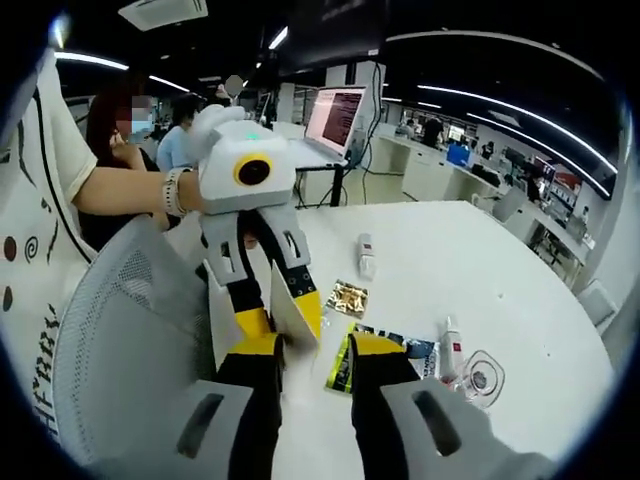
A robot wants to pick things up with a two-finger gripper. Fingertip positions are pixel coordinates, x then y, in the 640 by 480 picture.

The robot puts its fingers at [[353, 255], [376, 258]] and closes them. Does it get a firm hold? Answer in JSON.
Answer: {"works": true}

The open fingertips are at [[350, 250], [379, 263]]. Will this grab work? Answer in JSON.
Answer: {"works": true}

